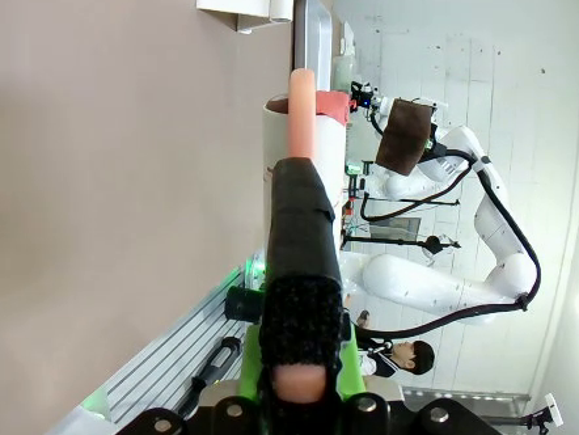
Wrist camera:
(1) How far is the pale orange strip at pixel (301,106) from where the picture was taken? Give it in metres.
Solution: 0.191m
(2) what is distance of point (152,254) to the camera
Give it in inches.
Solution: 17.3in
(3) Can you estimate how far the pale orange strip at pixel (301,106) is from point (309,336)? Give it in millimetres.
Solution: 111mm
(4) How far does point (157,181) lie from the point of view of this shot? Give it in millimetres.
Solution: 435mm
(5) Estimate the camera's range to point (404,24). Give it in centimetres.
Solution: 362.9cm
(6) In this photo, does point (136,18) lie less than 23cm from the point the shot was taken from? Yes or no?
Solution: No
